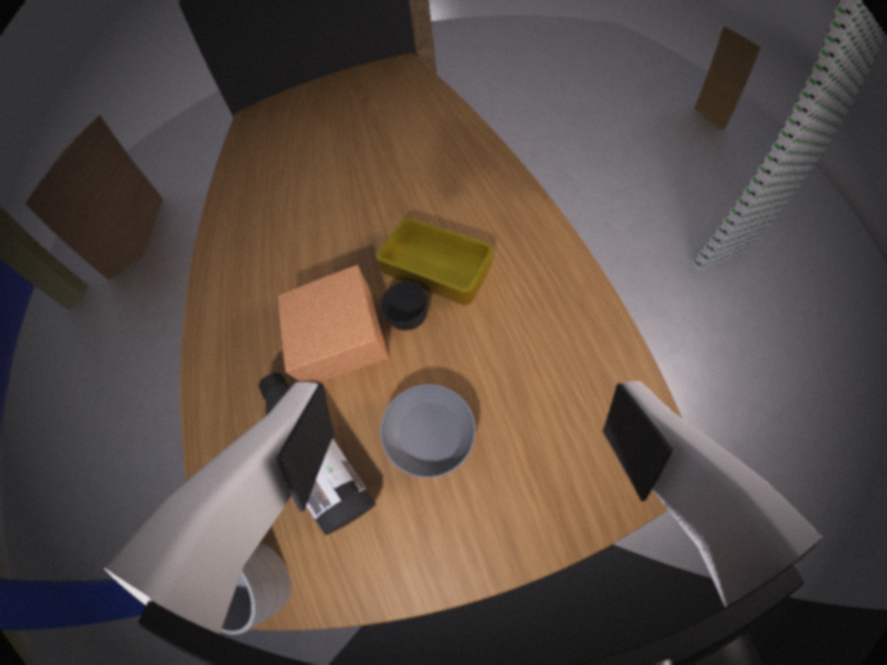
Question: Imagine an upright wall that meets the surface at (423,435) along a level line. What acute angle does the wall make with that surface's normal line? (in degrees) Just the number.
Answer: 0

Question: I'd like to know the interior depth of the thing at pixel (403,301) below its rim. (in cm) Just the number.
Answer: 2.0

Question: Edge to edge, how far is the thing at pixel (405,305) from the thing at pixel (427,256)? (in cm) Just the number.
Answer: 0.8

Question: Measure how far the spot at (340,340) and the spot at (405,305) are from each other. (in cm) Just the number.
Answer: 9.2

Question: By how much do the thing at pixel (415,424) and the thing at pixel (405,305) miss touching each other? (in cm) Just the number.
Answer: 6.7

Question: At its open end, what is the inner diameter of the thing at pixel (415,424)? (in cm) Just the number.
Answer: 8.1

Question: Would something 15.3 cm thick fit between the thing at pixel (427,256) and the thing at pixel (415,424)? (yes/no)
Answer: no

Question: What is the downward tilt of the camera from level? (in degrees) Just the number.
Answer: 65

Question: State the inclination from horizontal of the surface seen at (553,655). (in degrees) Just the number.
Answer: 90

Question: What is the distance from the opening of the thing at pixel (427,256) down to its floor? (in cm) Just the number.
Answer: 2.3

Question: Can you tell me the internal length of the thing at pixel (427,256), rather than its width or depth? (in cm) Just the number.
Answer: 11.1

